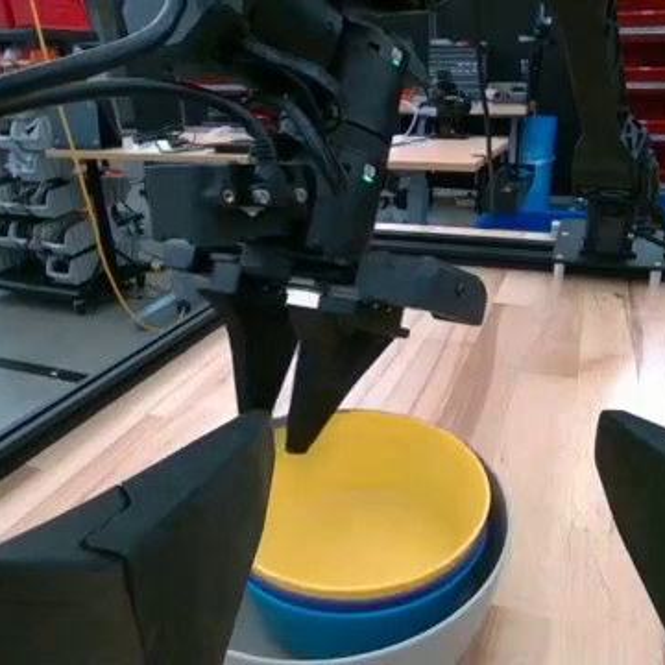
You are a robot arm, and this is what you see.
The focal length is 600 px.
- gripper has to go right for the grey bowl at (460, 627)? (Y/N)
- Y
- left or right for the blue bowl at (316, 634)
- left
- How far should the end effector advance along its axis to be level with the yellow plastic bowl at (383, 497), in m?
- about 0.166 metres
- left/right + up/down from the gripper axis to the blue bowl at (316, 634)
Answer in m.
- left 0.036 metres; down 0.124 metres
